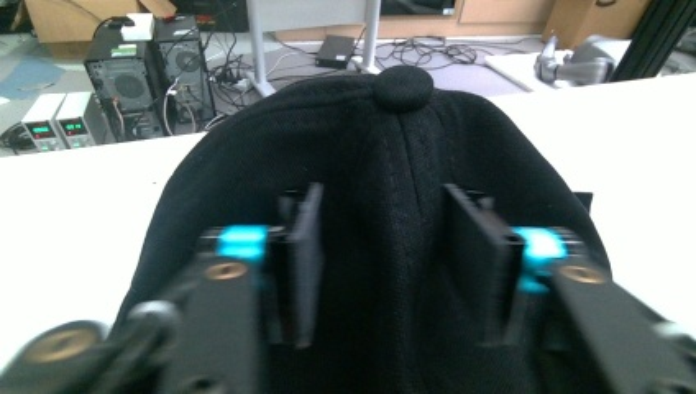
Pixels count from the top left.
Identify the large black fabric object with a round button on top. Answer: It is a black baseball cap.
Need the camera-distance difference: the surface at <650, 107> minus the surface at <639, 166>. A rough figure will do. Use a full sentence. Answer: Depth-wise, the surface at <650, 107> exceeds the surface at <639, 166> by 101 mm.
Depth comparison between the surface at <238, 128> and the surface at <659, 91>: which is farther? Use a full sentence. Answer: In this photo, of the surface at <238, 128> and the surface at <659, 91>, the more distant one is the surface at <659, 91>.
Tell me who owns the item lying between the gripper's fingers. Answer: Can't tell from the photo.
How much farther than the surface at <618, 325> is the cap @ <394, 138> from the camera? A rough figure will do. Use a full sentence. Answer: From the camera, the cap @ <394, 138> is more distant than the surface at <618, 325> by 42 mm.
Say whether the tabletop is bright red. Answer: No, it's white.
